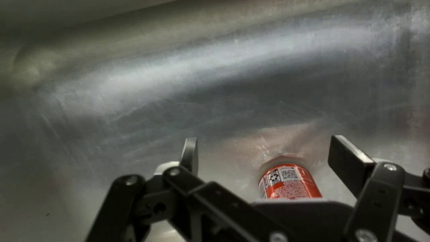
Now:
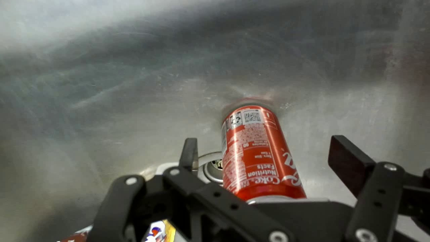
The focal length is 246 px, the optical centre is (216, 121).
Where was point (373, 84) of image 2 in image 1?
[399, 143]
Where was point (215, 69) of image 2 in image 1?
[253, 131]
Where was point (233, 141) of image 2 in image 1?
[274, 197]
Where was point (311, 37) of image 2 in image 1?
[338, 103]
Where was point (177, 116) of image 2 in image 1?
[217, 173]
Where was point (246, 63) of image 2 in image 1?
[280, 126]
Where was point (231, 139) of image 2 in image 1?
[272, 196]
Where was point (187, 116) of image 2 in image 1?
[226, 173]
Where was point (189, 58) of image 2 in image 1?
[231, 122]
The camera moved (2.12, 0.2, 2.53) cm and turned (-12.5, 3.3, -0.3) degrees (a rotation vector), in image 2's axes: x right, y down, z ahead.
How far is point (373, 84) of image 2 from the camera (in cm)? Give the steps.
Match in image 1: (399, 143)
Lens distortion: small
With the camera's turn undone = (399, 143) rotated by (12.5, -3.3, 0.3) degrees = (379, 90)
Disparity in x = 379 - 373 = 6 px, too small to triangulate
Depth by eye ≈ 20.6 cm
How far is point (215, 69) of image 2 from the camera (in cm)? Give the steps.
Match in image 1: (253, 131)
Lens distortion: small
With the camera's turn undone = (253, 131) rotated by (12.5, -3.3, 0.3) degrees = (239, 77)
Disparity in x = 239 - 215 = 24 px
Pixels from centre = 239 - 216 = 23 px
Depth = (focal length × move right - pixels from centre × move ahead) / disparity = (246 × 2.12 - 23 × 2.53) / 24 = (521.52 - 58.19) / 24 = 463.33 / 24 = 19.3 cm
